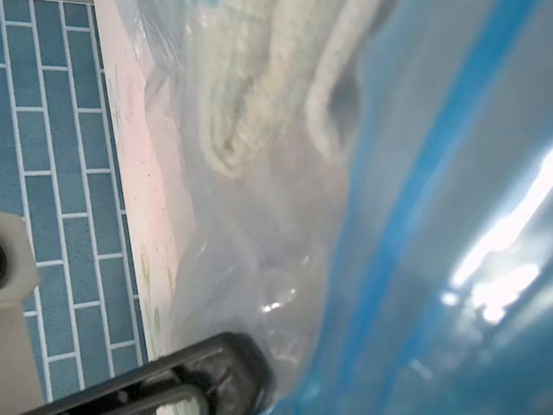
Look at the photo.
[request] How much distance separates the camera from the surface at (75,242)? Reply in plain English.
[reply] Roughly 628 mm.
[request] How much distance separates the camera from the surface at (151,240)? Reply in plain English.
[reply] Roughly 446 mm.
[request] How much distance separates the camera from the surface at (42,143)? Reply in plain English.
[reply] Roughly 649 mm.
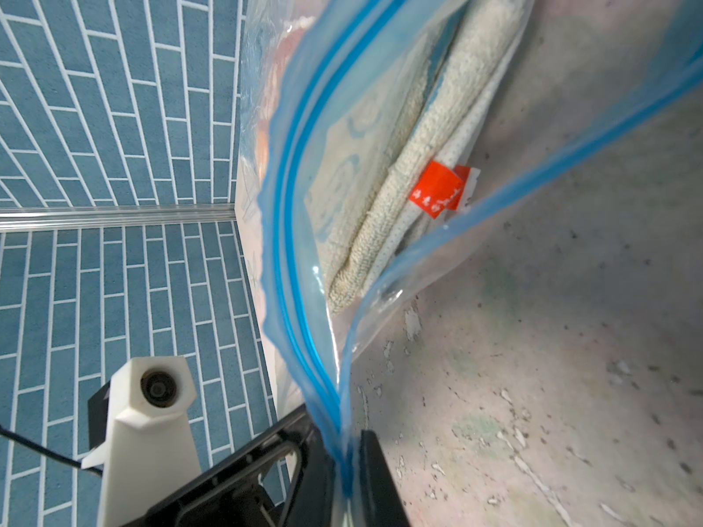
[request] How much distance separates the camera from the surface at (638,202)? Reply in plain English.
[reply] Roughly 89 mm.
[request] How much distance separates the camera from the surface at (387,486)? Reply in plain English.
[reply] Roughly 69 mm.
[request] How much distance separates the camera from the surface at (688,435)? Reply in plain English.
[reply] Roughly 84 mm.
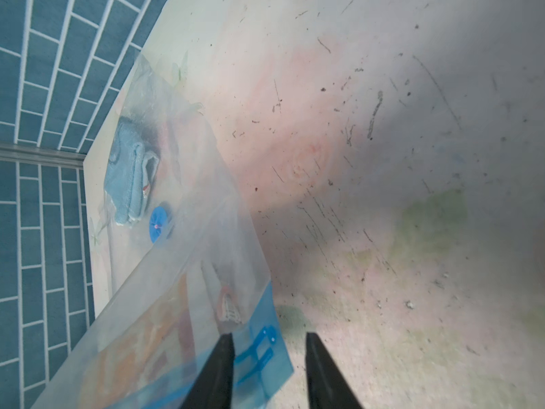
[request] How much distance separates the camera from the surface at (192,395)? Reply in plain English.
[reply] Roughly 62 mm.
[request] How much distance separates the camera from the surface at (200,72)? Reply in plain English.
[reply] Roughly 281 mm.
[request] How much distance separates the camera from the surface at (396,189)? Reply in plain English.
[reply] Roughly 146 mm.
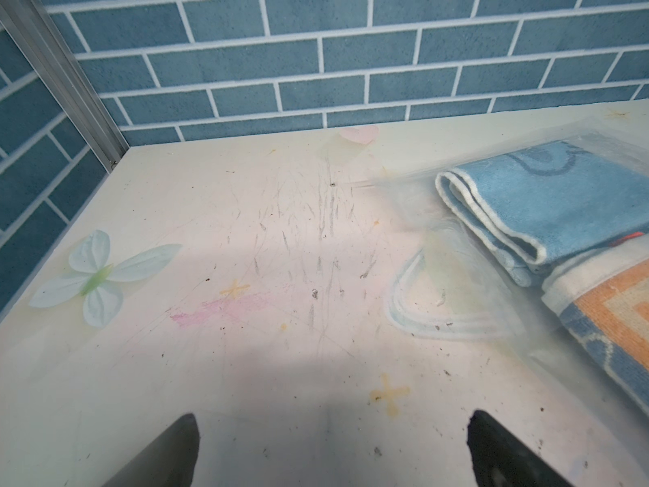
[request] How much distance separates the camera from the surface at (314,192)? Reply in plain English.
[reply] Roughly 292 mm.
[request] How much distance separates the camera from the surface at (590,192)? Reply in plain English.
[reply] Roughly 213 mm.
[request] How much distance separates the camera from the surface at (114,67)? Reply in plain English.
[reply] Roughly 333 mm.
